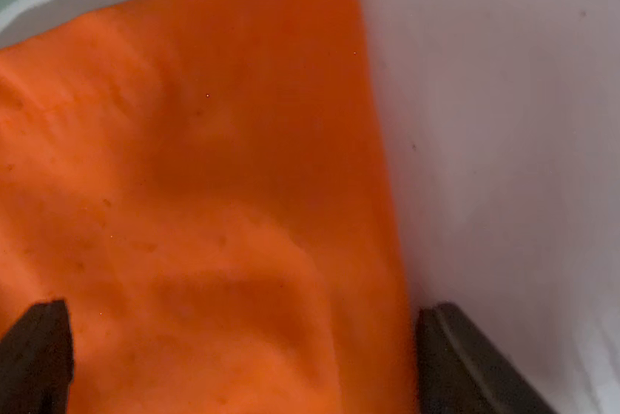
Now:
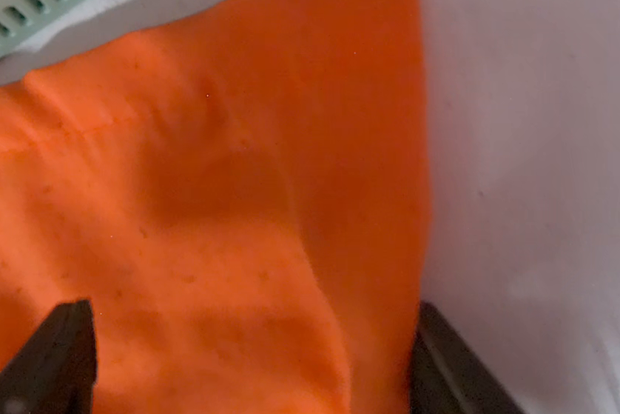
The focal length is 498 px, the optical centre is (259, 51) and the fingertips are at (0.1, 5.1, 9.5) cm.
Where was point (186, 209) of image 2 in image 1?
[148, 179]
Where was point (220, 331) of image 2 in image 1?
[179, 296]
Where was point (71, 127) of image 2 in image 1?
[31, 106]
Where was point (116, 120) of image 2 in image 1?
[76, 97]
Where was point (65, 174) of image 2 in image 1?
[27, 152]
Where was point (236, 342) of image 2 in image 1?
[195, 306]
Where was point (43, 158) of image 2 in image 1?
[4, 138]
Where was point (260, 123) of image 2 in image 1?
[216, 92]
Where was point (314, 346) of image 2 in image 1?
[272, 307]
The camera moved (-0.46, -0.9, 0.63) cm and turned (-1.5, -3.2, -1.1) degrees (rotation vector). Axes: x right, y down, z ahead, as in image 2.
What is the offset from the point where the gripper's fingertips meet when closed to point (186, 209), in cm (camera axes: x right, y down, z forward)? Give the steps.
Same point in image 1: (148, 179)
Lens distortion: small
With the camera's turn undone = (148, 179) rotated by (1.5, 3.2, 1.1) degrees = (175, 162)
Disparity in y = 162 - 209 = -47 px
Pixels from centre = 162 - 51 = 111 px
Depth = (focal length * move down - pixels from centre * move ahead) / disparity = (498 * (-0.9) - 111 * 0.63) / (-47) = (-448.2 - 69.93) / (-47) = -518.13 / (-47) = 11.0 cm
Right of the camera ≈ -1.6 cm
Down from the camera ≈ 3.2 cm
Offset = (right, down, depth) - fingertips = (-1.6, 3.2, 11.0) - (0.1, 5.1, 9.5) = (-1.7, -1.9, 1.5) cm
Is that point where the fingertips would close? no
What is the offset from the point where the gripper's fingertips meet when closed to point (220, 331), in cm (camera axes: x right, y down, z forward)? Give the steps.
Same point in image 1: (179, 296)
Lens distortion: small
With the camera's turn undone = (179, 296) rotated by (1.5, 3.2, 1.1) degrees = (204, 277)
Disparity in y = 277 - 331 = -54 px
Pixels from centre = 277 - 51 = 226 px
Depth = (focal length * move down - pixels from centre * move ahead) / disparity = (498 * (-0.9) - 226 * 0.63) / (-54) = (-448.2 - 142.38) / (-54) = -590.58 / (-54) = 10.9 cm
Right of the camera ≈ -0.9 cm
Down from the camera ≈ 5.7 cm
Offset = (right, down, depth) - fingertips = (-0.9, 5.7, 10.9) - (0.1, 5.1, 9.5) = (-1.0, 0.6, 1.4) cm
Is that point where the fingertips would close? maybe
